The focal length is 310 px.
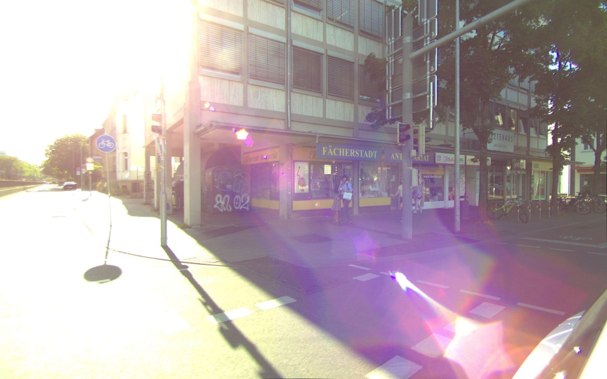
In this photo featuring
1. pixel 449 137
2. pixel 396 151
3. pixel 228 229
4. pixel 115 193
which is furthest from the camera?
pixel 115 193

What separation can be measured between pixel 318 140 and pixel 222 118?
3.41 m

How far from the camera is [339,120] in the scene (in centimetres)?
1366

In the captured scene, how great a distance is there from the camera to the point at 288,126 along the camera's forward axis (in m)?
12.1

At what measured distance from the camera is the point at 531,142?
24.0 metres

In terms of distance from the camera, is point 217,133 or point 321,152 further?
point 321,152

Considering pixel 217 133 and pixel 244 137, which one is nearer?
pixel 217 133

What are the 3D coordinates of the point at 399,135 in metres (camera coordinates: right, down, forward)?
(2.78, -1.35, 8.70)

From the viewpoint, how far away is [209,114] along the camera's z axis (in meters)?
10.7

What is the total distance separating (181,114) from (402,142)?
7583 millimetres

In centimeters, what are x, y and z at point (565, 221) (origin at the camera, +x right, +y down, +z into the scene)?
(1068, 139, 1260)

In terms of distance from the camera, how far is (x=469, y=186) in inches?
800

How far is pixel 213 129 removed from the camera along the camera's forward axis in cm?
934

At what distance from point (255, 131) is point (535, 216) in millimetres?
12825

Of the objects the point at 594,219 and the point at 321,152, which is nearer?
the point at 321,152

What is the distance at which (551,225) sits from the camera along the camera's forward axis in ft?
37.2

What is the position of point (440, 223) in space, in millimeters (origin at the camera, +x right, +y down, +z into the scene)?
(5261, 1338, 11731)

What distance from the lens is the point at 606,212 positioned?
53.6 feet

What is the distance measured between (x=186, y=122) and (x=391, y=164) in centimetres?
981

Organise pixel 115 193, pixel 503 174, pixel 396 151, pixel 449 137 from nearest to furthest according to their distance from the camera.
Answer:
pixel 396 151, pixel 449 137, pixel 503 174, pixel 115 193

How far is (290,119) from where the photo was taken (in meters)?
12.1

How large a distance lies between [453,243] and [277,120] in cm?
731

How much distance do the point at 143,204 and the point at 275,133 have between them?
42.2 feet
